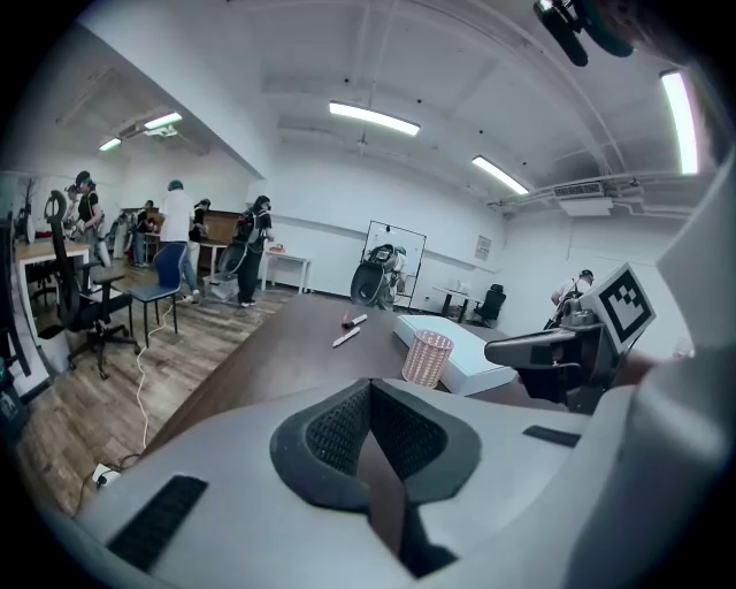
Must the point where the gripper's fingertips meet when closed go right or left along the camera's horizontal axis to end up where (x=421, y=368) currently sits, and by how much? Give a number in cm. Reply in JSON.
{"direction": "right", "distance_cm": 9.2}

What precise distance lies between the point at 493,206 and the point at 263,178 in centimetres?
505.4

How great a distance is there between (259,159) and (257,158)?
0.079 meters

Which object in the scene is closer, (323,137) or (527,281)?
(323,137)

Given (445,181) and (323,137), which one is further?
(445,181)

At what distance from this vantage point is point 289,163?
2.792 m

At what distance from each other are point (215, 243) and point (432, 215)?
431.4 cm

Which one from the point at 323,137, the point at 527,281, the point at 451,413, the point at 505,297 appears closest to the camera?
the point at 451,413

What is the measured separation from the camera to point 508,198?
2964 mm

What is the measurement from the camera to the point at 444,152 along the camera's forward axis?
97.60 inches

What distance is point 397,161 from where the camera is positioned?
301.6 centimetres

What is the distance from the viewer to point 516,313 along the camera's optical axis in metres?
3.114

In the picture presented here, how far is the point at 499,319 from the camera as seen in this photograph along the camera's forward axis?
3519mm

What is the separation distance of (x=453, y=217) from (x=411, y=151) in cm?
165.9

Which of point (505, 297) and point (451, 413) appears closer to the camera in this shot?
point (451, 413)

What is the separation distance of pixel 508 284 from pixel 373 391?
184.83 inches

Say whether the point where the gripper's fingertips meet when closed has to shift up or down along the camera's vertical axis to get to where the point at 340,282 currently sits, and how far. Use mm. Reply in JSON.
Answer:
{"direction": "up", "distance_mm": 283}

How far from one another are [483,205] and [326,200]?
362.4 centimetres

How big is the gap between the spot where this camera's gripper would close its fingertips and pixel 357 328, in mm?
416

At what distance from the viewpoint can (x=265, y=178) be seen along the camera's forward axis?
270.3 centimetres

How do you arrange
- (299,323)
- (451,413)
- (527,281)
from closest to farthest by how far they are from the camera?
(451,413) < (299,323) < (527,281)

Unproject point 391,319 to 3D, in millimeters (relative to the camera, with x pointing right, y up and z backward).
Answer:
(91, -105, -702)

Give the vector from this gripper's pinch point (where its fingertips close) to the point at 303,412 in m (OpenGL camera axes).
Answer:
(-0.036, 0.003, 0.048)

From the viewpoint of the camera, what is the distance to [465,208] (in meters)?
3.435

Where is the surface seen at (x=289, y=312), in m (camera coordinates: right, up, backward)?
(-0.262, -0.061, -0.535)

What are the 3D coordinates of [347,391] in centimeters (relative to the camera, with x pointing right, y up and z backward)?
(-1.2, -5.3, -8.6)

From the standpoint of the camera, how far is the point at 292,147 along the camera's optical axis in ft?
8.927
